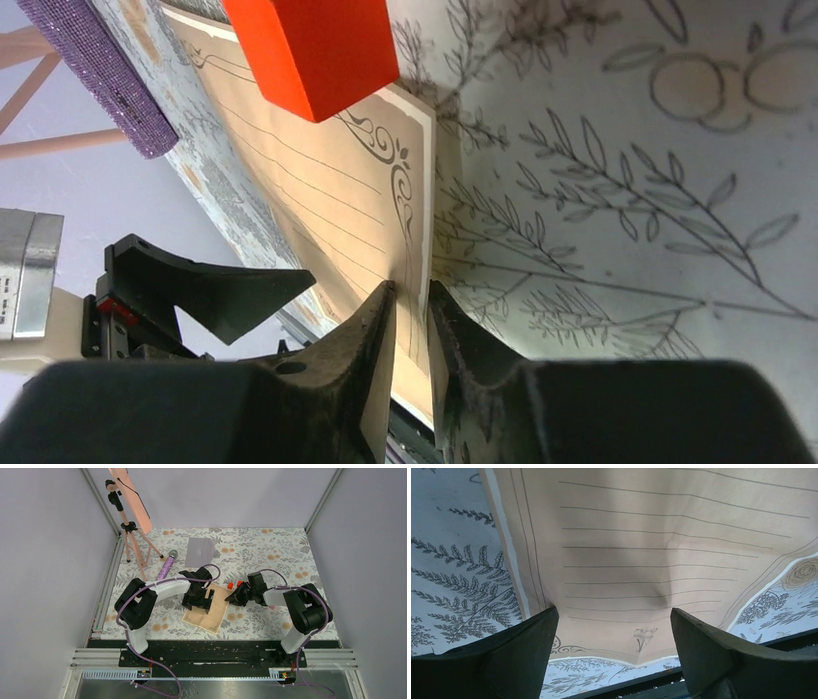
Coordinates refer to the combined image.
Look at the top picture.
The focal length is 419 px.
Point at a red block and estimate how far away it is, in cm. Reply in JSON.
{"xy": [313, 53], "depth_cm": 8.2}
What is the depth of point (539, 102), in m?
0.074
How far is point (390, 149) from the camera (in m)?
0.117
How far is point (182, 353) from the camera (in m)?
0.235
